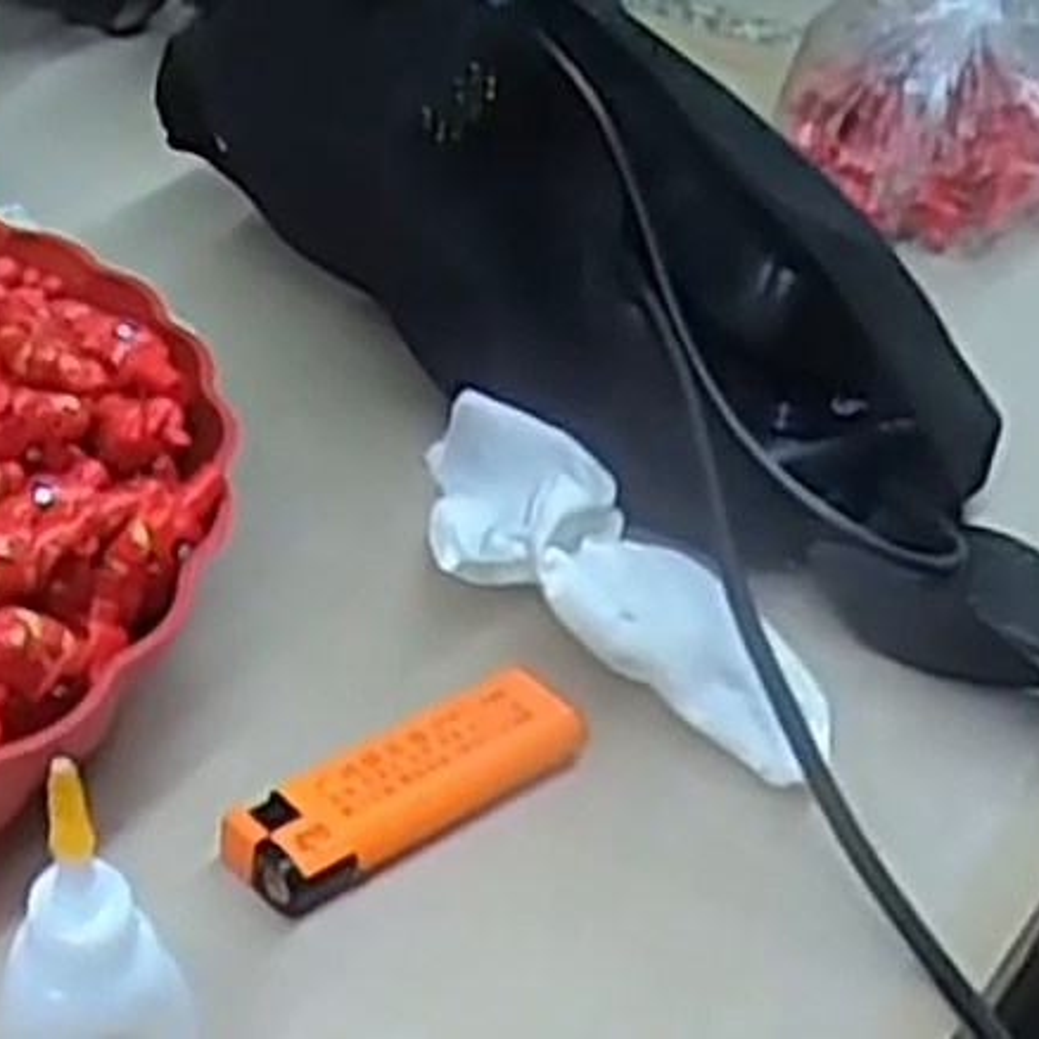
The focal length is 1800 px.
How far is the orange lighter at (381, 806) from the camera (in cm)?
36.8
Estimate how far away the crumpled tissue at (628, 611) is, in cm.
41.3
